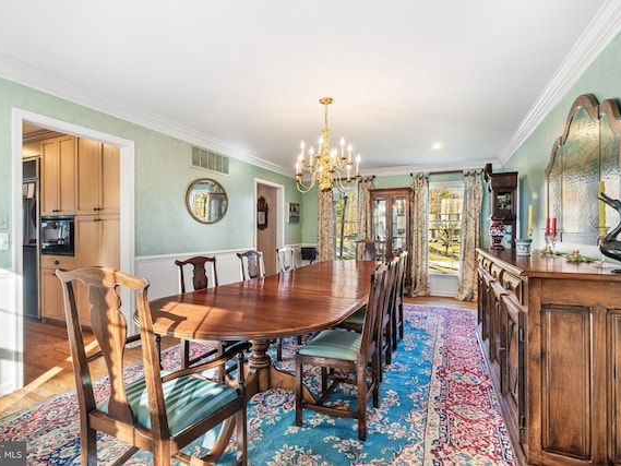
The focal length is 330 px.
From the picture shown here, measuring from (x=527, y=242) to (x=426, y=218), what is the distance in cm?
379

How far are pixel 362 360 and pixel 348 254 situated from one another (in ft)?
16.6

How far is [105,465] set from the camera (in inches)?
63.7

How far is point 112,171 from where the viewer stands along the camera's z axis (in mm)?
3792

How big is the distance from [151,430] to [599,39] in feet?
10.3

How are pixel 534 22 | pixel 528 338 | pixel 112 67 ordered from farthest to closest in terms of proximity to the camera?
pixel 112 67, pixel 534 22, pixel 528 338

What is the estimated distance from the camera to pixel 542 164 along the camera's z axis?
3336 millimetres

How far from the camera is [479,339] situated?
11.4 feet

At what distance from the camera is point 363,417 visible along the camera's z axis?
1.86m

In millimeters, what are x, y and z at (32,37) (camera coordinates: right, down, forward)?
(-1841, -1291, 2102)

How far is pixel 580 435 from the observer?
1.51m

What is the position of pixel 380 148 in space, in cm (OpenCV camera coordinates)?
(105, -127, 498)

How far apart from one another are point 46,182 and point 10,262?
7.84 feet

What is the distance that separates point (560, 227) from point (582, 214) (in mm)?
431

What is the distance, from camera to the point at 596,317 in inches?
57.9

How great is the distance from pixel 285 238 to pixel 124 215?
11.5 feet

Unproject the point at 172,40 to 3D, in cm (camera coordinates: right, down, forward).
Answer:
(-92, -128, 214)

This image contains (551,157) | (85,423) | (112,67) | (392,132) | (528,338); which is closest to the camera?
(85,423)

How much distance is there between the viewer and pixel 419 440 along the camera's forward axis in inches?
73.8

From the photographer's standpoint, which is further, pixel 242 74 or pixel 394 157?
pixel 394 157

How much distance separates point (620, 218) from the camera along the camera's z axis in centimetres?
175

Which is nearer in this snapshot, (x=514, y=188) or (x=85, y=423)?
(x=85, y=423)

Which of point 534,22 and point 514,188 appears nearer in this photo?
point 534,22
